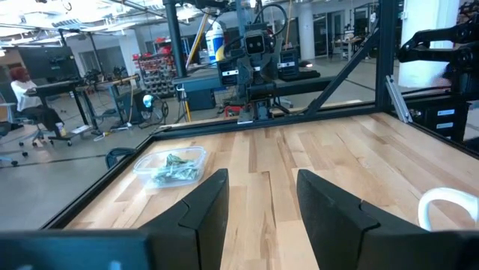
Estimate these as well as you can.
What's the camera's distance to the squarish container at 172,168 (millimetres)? 466 mm
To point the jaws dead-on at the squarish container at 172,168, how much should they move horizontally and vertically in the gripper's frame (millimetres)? Left 144 mm; down 160 mm
